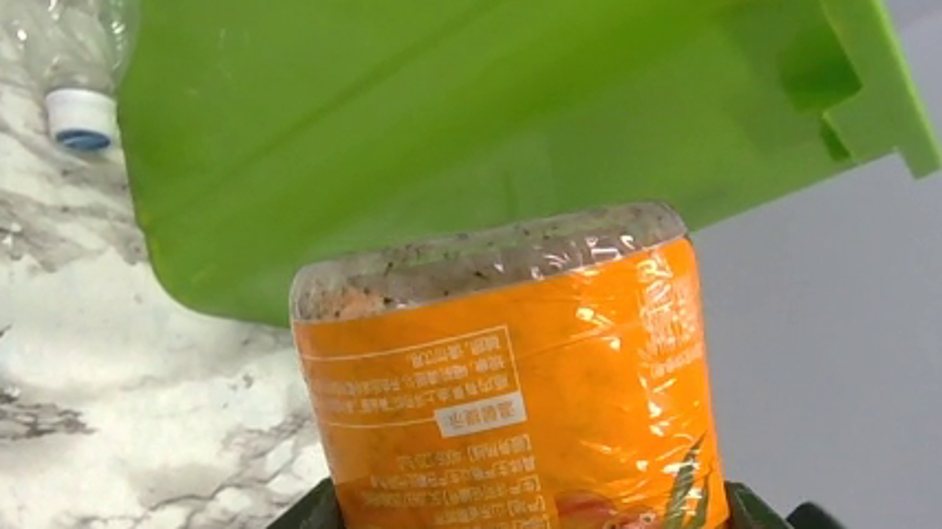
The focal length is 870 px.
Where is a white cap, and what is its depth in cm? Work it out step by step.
Location: (78, 115)
Edges: (81, 89), (81, 150)
Size in pixels = 150 - 89 = 61 px
True size ≈ 3.0 cm
Depth = focal length × true size / size in pixels = 870 × 3.0 / 61 = 42.8 cm
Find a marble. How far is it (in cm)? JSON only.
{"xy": [82, 437], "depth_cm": 40.1}
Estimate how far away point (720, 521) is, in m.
0.125
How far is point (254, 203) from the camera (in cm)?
42.4
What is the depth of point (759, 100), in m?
0.389
